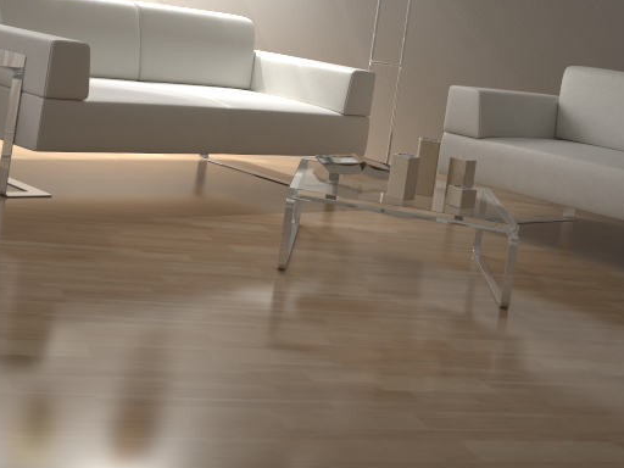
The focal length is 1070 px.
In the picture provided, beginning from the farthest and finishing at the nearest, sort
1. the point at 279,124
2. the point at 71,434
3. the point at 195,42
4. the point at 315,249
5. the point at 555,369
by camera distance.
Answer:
1. the point at 195,42
2. the point at 279,124
3. the point at 315,249
4. the point at 555,369
5. the point at 71,434

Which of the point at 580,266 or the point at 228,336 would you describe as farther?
the point at 580,266

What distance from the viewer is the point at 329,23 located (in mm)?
5945

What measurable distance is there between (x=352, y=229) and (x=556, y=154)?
35.2 inches

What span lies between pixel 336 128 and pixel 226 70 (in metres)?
0.65

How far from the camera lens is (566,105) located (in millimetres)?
4995

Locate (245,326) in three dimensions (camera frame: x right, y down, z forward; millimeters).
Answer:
(-166, 219, 2742)

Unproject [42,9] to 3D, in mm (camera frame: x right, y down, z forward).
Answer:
(-1099, -896, 4217)

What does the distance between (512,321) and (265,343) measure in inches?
35.6

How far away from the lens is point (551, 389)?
267cm

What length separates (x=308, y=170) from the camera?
378 cm

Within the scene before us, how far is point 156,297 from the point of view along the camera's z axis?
2848 mm

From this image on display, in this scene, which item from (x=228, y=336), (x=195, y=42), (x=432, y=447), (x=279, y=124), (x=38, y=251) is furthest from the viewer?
(x=195, y=42)

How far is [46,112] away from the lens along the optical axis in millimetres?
3610

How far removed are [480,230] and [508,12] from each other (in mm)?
2669

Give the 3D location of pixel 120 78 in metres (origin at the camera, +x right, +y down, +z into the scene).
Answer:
(-0.83, -0.66, 4.55)

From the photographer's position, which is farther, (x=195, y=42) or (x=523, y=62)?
(x=523, y=62)

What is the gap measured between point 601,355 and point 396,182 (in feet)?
2.62

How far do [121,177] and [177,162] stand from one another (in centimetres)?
66

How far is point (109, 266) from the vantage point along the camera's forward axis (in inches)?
121

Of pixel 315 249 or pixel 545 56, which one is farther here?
pixel 545 56

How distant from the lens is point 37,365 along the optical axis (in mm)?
2237

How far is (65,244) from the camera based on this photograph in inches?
127
